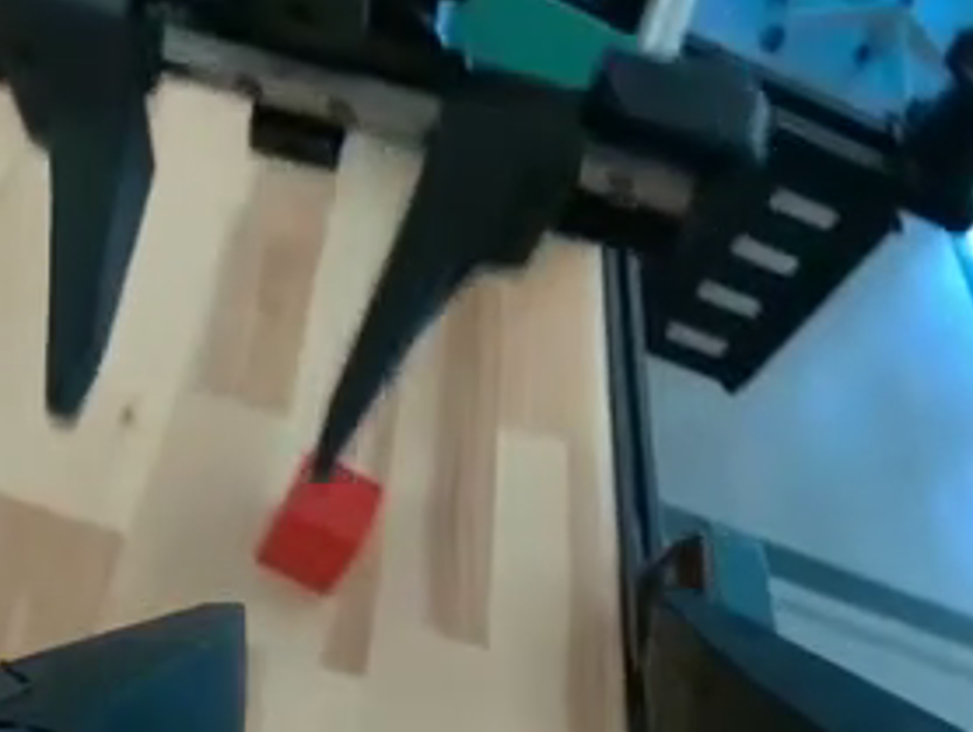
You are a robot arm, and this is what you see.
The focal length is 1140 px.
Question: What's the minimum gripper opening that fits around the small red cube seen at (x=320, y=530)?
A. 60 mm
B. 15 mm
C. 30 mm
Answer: C

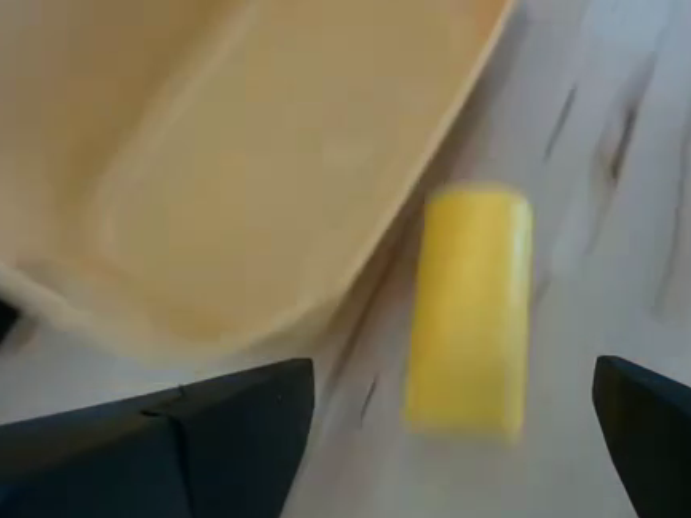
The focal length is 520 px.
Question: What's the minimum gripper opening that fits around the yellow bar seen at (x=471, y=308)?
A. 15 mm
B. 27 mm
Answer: B

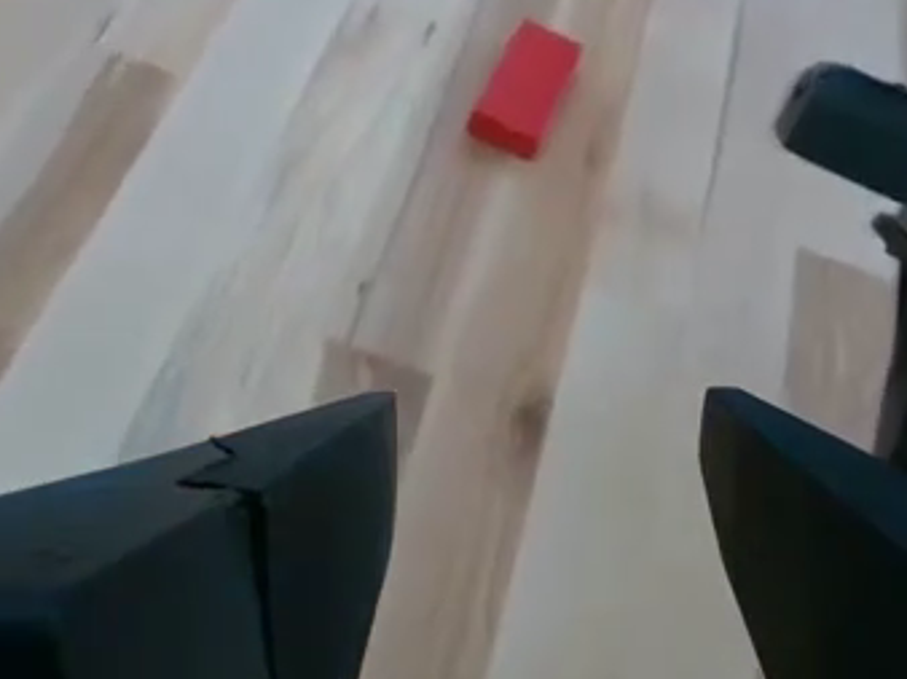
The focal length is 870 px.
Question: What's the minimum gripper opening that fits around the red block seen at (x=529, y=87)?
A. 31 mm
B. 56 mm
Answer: A

